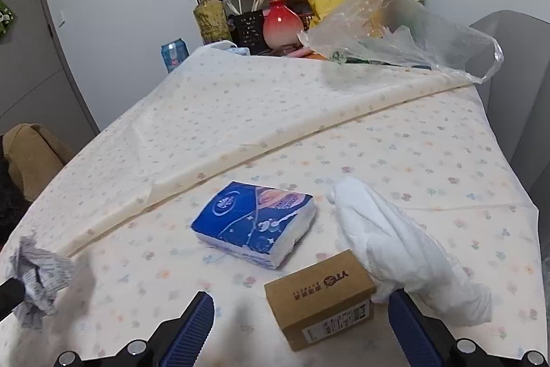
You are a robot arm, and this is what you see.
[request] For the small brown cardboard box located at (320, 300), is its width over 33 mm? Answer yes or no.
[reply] Yes
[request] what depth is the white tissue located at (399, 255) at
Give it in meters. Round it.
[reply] 0.11 m
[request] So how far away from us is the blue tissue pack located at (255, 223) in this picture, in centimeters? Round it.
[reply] 16 cm
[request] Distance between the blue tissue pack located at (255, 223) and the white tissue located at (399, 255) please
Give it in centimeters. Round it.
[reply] 9 cm
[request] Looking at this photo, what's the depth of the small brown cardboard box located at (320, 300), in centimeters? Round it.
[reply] 11 cm
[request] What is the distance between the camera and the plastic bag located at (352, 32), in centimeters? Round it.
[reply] 24 cm
